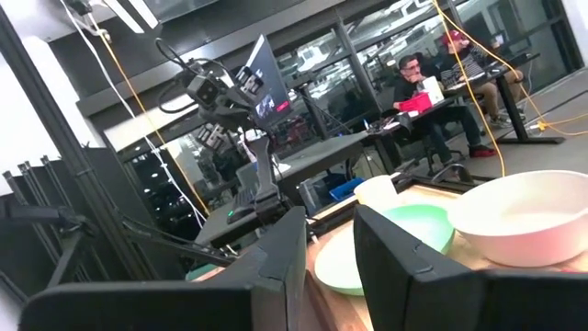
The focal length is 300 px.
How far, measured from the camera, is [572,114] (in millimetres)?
3010

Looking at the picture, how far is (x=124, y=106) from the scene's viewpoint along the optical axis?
342.7cm

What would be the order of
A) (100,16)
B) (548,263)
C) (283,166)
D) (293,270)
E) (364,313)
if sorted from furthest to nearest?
1. (100,16)
2. (283,166)
3. (364,313)
4. (548,263)
5. (293,270)

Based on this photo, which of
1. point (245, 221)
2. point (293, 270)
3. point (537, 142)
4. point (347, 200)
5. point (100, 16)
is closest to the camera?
point (293, 270)

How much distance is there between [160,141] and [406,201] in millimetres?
3381

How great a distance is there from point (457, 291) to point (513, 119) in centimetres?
363.5

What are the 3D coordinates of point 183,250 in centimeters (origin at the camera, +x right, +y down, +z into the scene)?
(-30.9, 22.5, 78.1)

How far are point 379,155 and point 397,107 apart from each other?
554 millimetres

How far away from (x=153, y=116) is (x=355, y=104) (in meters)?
2.450

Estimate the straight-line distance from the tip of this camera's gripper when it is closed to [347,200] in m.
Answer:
0.866

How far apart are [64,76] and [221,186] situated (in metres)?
2.191

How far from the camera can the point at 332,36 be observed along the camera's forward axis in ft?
12.486

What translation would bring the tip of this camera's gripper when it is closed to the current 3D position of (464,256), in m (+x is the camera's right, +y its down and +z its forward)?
(0.237, 0.118, 0.335)

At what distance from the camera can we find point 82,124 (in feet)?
10.981

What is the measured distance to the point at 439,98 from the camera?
2790 mm

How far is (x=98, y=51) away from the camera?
3.427 m

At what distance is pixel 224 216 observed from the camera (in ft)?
4.366

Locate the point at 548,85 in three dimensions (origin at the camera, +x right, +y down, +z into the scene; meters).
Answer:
(3.314, -1.060, 3.912)

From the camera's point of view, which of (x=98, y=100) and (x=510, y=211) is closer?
(x=510, y=211)

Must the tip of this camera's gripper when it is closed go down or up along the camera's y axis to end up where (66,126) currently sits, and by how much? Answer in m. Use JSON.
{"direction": "up", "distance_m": 0.107}

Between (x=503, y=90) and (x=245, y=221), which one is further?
(x=503, y=90)

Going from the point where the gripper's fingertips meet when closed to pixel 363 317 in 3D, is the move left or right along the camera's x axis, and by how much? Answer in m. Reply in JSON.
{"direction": "right", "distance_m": 0.079}

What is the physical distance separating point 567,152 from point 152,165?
4.077 meters

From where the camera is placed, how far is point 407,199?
2.515 feet

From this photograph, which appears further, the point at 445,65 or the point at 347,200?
the point at 445,65

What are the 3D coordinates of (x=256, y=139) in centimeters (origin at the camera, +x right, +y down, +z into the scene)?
(-13.5, -8.1, 92.3)

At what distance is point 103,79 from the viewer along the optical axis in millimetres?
3435
